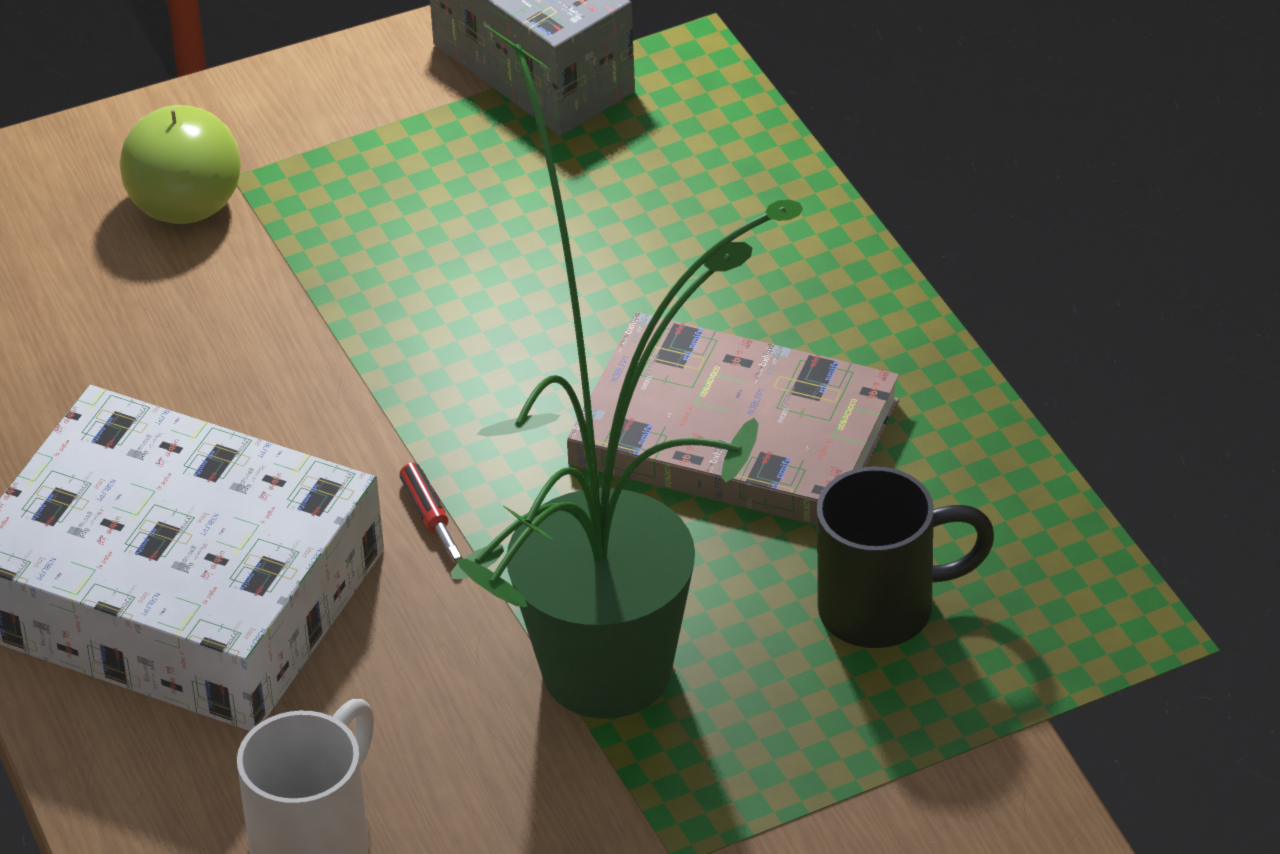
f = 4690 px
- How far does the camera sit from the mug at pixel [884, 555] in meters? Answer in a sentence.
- I'd estimate 2.66 m.
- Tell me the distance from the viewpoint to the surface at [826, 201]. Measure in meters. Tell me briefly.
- 2.99 m from the camera.
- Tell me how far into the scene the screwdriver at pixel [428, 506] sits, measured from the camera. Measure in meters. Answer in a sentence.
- It's about 2.79 m away.
